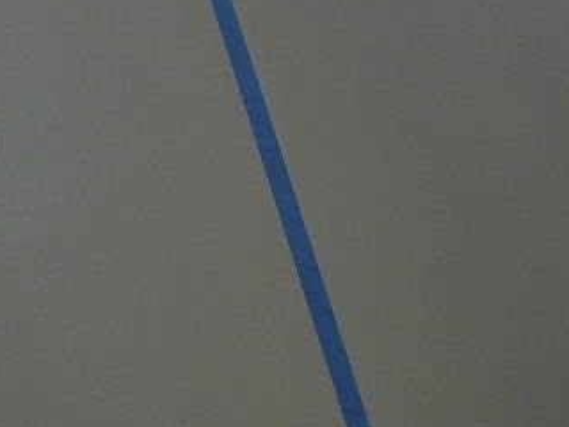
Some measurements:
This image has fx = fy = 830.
* **the point at (0, 48) distance from viewpoint:** 43.5 cm
* **camera depth of the point at (70, 130):** 41.7 cm
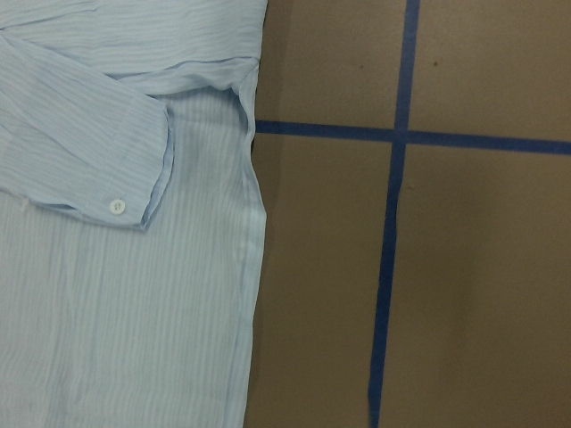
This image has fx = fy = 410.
* **the point at (461, 114) distance from viewpoint:** 30.3 cm
* **camera depth of the point at (210, 20):** 32.6 cm
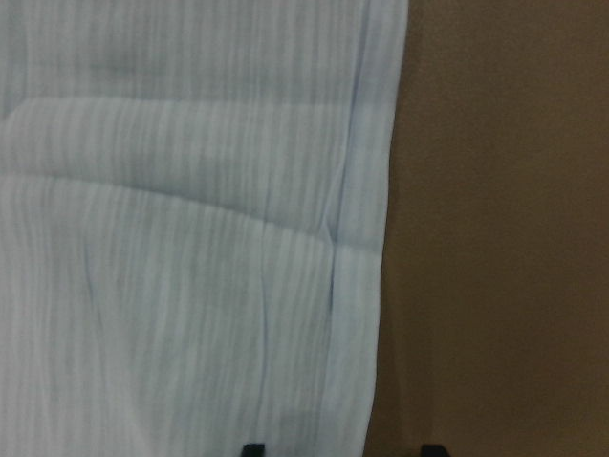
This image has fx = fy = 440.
* **the point at (566, 40) distance from viewpoint:** 14.8 cm
* **camera depth of the point at (265, 209):** 14.7 cm
